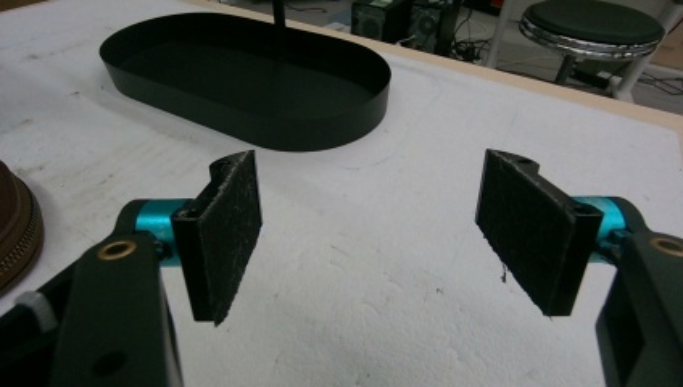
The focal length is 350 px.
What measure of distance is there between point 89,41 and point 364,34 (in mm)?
1314

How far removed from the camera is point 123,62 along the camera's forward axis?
0.368 m

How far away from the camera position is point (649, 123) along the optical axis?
0.312 metres

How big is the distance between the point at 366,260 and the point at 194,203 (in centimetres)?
13.3

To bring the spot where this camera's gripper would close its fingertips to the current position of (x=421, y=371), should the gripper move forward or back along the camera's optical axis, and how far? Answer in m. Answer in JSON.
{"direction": "forward", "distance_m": 0.045}

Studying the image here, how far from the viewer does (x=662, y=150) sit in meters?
0.279

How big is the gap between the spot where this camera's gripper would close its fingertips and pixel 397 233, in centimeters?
10.7

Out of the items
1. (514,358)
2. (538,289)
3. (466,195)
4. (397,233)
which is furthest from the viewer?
(466,195)

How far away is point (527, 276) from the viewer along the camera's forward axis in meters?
0.088

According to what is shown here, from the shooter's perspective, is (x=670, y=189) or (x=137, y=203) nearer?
(x=137, y=203)

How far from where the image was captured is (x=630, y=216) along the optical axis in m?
0.079

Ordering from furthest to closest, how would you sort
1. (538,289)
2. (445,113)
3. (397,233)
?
1. (445,113)
2. (397,233)
3. (538,289)

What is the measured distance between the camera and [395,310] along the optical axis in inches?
7.03

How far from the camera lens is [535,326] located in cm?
17.3

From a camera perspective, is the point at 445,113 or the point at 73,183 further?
the point at 445,113

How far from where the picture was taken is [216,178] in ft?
0.306

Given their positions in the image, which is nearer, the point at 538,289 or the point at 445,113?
the point at 538,289

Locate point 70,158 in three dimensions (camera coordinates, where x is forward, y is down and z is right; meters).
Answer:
(0.261, -0.026, -0.204)

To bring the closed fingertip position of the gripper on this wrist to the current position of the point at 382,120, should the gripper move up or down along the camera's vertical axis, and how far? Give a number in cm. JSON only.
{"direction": "up", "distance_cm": 6.9}

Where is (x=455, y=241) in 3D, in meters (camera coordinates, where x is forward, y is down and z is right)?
(0.210, 0.029, 0.068)

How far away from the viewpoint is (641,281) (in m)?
0.061

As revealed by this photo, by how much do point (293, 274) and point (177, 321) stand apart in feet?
0.201

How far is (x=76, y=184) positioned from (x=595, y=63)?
223.4 centimetres

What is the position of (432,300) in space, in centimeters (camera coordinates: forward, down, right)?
(18.2, 5.6, 4.8)

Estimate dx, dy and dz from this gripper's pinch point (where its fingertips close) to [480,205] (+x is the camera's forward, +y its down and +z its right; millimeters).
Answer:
(4, -2, 37)

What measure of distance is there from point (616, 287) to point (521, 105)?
297 mm

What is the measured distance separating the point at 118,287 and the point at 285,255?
14.3 centimetres
